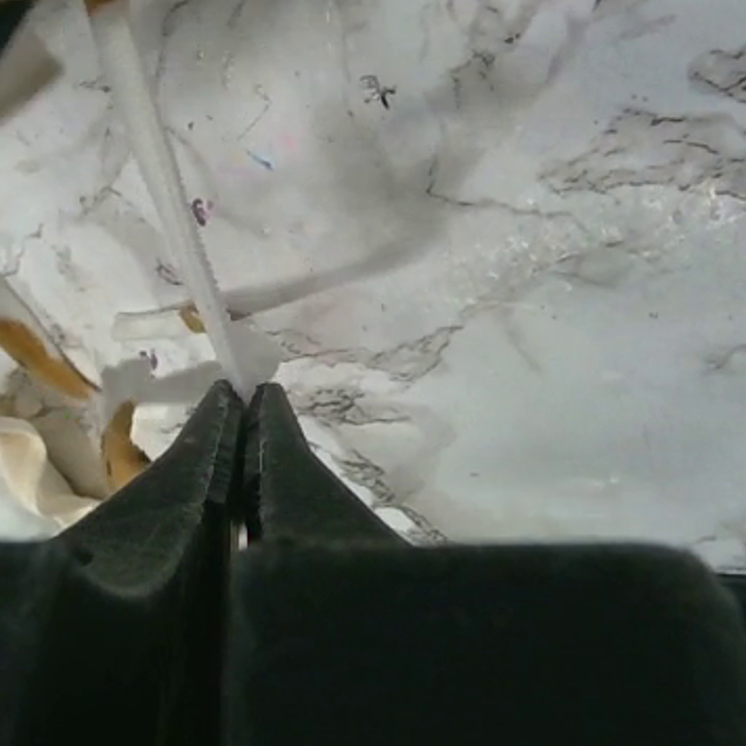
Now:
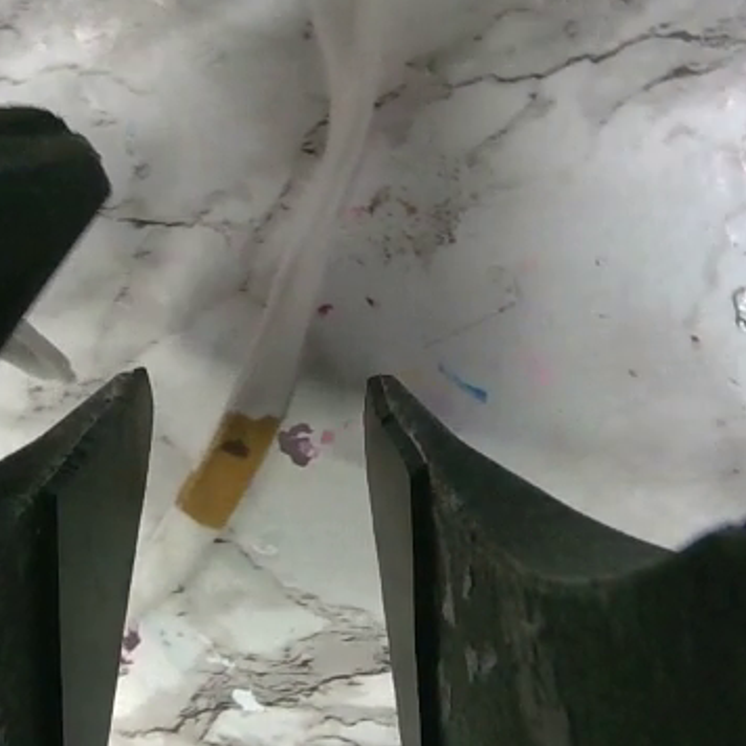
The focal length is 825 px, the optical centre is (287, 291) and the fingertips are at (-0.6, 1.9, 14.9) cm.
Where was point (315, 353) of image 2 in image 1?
[193, 152]
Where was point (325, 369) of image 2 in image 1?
[200, 162]
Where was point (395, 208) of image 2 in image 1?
[204, 58]
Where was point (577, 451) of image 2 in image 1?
[319, 194]
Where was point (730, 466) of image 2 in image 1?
[388, 192]
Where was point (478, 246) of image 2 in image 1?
[245, 73]
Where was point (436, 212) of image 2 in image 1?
[221, 56]
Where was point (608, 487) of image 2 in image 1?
[339, 216]
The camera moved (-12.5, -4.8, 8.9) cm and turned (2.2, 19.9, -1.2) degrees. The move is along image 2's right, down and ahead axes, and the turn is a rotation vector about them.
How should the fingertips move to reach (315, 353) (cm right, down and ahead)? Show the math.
Match in image 1: (193, 152)
Lens distortion: small
Corrected for the turn = (193, 152) rotated by (-2.2, -19.9, 1.2) degrees = (-118, 166)
Shift in x = -118 − 315 = -433 px
Pixels from centre = -118 − 287 = -405 px
Depth = (focal length × move right − pixels from centre × move ahead) ÷ shift = (825 × (-12.5) − (-405) × 8.9) ÷ (-433) = (-10312.5 − (-3604.5)) ÷ (-433) = -6708 ÷ (-433) = 15.5 cm
Right of the camera = (x − centre x) × depth ÷ focal length = (315 − 287) × 15.5 ÷ 825 = 0.5 cm
Down from the camera = (y − centre y) × depth ÷ focal length = (353 − 291) × 15.5 ÷ 825 = 1.2 cm
From the fingertips = (right, down, depth) − fingertips = (0.5, 1.2, 15.5) − (-0.6, 1.9, 14.9) = (1.1, -0.7, 0.6) cm
Between the fingers? maybe
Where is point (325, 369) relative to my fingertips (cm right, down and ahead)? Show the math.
Match in image 1: (200, 162)
Lens distortion: small
Corrected for the turn = (200, 162) rotated by (-2.2, -19.9, 1.2) degrees = (-110, 178)
Shift in x = -110 − 325 = -435 px
Pixels from centre = -110 − 287 = -397 px
Depth = (focal length × move right − pixels from centre × move ahead) ÷ shift = (825 × (-12.5) − (-397) × 8.9) ÷ (-435) = (-10312.5 − (-3533.3)) ÷ (-435) = -6779.2 ÷ (-435) = 15.6 cm
Right of the camera = (x − centre x) × depth ÷ focal length = (325 − 287) × 15.6 ÷ 825 = 0.7 cm
Down from the camera = (y − centre y) × depth ÷ focal length = (369 − 291) × 15.6 ÷ 825 = 1.5 cm
From the fingertips = (right, down, depth) − fingertips = (0.7, 1.5, 15.6) − (-0.6, 1.9, 14.9) = (1.3, -0.4, 0.7) cm
Between the fingers? maybe
